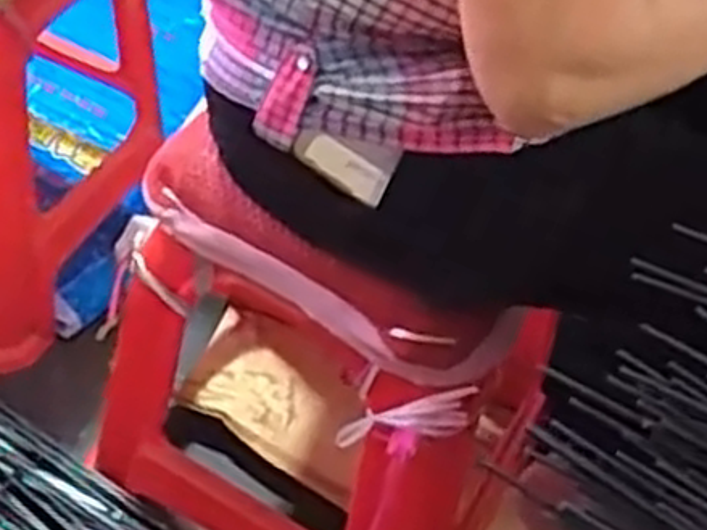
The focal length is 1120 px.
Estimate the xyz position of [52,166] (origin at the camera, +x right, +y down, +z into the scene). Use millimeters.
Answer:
(-397, -129, 1456)

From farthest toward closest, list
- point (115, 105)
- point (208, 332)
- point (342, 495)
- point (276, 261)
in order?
1. point (115, 105)
2. point (208, 332)
3. point (342, 495)
4. point (276, 261)

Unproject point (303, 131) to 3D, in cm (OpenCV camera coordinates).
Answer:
(-3.2, -8.5, 70.3)

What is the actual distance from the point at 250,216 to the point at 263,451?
44.2 centimetres

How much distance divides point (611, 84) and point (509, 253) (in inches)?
7.43

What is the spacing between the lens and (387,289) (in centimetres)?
78.6

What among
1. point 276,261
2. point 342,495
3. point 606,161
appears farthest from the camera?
point 342,495

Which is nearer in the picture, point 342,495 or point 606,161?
point 606,161

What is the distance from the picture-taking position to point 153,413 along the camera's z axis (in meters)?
1.055

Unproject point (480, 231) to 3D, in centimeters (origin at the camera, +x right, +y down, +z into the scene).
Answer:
(8.6, -2.3, 75.8)

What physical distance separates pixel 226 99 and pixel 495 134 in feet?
0.619

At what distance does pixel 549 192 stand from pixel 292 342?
0.604 metres

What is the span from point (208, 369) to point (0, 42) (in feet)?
1.414

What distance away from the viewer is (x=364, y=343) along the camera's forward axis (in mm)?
833

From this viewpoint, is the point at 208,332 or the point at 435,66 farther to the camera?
the point at 208,332

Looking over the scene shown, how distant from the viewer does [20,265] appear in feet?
3.799

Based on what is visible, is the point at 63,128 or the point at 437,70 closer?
the point at 437,70

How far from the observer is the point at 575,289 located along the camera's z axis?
74.4cm

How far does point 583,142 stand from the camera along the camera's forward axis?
0.753 m

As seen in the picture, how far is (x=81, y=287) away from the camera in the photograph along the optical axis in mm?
1293

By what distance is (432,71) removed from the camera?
2.194 ft

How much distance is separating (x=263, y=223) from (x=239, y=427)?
17.51 inches

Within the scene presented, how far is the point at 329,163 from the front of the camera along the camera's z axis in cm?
70.5
